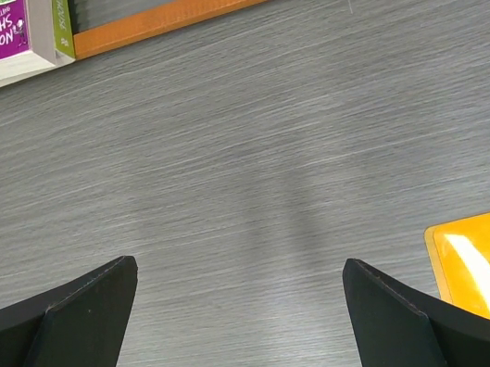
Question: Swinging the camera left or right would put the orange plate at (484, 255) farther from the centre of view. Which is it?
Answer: Left.

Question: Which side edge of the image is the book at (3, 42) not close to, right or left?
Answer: Right.

